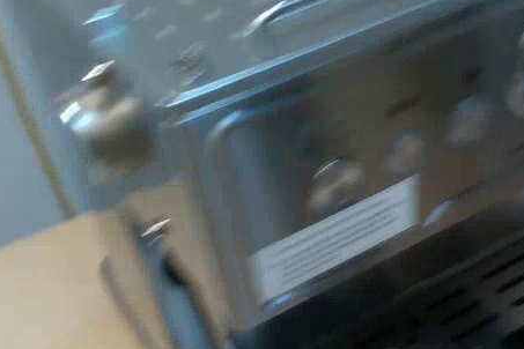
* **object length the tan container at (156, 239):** No tan container visible
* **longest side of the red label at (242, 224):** No red label visible
